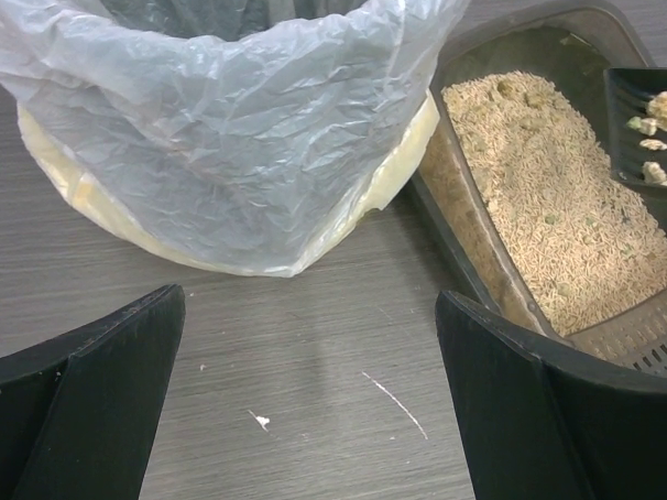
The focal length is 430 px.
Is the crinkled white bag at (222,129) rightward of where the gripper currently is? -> no
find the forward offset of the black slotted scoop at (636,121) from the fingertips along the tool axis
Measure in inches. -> about 6.9in
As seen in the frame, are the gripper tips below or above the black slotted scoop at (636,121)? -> below
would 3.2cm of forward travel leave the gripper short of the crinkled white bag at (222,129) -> yes
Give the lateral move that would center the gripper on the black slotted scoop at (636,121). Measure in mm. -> 227mm right
